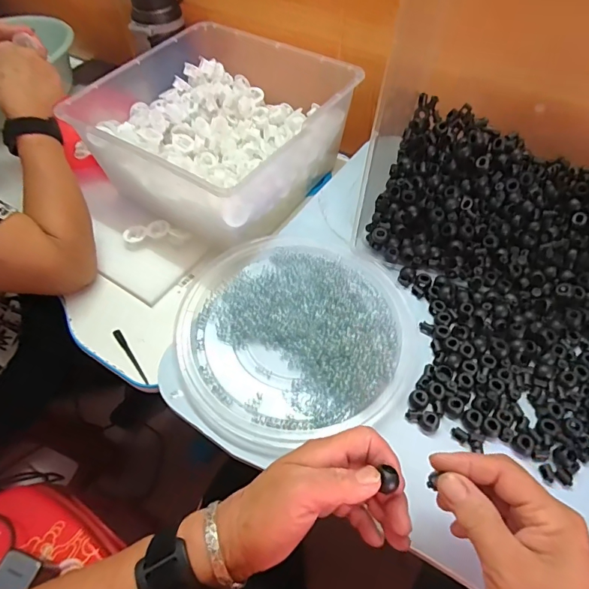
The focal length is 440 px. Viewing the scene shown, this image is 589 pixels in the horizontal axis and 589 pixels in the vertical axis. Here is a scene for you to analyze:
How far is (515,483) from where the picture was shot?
0.260m

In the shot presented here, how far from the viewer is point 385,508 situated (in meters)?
0.309

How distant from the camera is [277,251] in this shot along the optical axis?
0.507 meters

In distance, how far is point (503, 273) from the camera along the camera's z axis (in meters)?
0.476

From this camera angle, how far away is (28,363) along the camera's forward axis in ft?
2.535

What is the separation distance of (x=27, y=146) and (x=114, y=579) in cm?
46.9

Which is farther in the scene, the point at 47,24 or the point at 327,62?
the point at 47,24

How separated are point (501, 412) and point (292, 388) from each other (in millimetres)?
191

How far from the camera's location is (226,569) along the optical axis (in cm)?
27.6

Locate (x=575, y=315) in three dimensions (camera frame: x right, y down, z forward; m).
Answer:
(0.282, 0.021, 0.440)

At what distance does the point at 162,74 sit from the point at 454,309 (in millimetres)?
567

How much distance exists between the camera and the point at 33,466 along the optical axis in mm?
809

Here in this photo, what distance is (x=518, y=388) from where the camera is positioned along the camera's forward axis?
16.25 inches

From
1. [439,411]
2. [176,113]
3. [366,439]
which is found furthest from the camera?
[176,113]

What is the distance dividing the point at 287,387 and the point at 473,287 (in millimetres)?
227

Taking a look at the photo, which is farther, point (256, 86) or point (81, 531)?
point (256, 86)

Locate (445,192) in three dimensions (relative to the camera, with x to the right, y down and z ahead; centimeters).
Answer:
(17.0, -11.5, 49.6)

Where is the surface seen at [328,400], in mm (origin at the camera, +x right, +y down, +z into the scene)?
(32, 98, 405)

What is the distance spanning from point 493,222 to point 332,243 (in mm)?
180

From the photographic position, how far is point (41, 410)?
0.780 m

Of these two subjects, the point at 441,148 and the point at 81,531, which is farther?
the point at 81,531

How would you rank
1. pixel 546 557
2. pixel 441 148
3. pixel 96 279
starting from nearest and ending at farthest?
1. pixel 546 557
2. pixel 441 148
3. pixel 96 279

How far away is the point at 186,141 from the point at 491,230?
0.451 m
